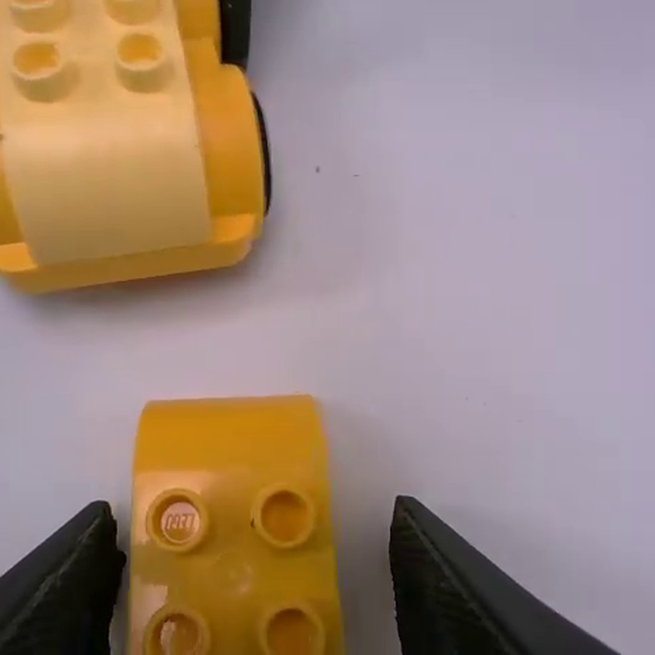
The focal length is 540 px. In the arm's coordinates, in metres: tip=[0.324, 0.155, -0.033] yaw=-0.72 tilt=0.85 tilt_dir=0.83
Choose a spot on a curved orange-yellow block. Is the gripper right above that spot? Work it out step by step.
Curved orange-yellow block: at (234, 547)
Where the gripper would land: (255, 529)
Error right in the image ≈ -0.004 m
Error up in the image ≈ -0.003 m
Image right, in the arm's axes = (cos(yaw), sin(yaw)) = (cos(-0.72), sin(-0.72)) = (0.752, -0.659)
Image up, in the arm's axes = (-sin(yaw), cos(yaw)) = (0.659, 0.752)
Move = error right × image right + error up × image up = -0.004 × (0.752, -0.659) + (-0.003) × (0.659, 0.752) = (-0.005, 0.000) m
New position = tip + move = (0.324, 0.155) + (-0.005, 0.000) = (0.319, 0.155) m
Length of the move = √((-0.005)² + 0.000²) = 0.005 m
Lined up (within 0.02 m)? 0.005 < 0.02, so yes
